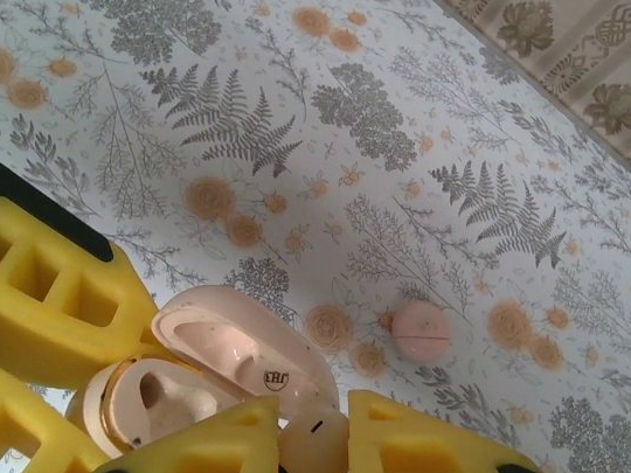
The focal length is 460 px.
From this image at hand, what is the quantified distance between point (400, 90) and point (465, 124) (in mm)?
80

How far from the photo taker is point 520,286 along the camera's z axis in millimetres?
438

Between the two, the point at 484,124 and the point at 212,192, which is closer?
the point at 212,192

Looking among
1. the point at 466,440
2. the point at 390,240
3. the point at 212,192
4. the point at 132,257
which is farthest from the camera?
the point at 390,240

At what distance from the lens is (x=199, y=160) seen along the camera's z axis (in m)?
0.40

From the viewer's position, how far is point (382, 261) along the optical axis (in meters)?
0.41

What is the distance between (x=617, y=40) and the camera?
496 mm

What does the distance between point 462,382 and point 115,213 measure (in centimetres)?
31.9

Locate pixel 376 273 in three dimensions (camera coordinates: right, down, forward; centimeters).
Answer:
(5.4, 3.3, 40.3)

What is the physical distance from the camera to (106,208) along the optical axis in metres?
0.36

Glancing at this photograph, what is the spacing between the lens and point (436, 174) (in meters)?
0.46

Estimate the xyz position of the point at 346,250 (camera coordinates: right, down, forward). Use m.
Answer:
(0.027, 0.012, 0.403)

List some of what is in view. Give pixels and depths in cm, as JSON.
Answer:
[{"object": "small logo", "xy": [276, 376], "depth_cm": 10.7}]

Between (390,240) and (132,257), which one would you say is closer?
(132,257)

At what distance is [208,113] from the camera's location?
417 millimetres

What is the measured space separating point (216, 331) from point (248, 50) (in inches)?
16.28

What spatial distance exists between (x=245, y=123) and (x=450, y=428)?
0.38 meters

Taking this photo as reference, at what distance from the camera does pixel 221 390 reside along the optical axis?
0.341ft
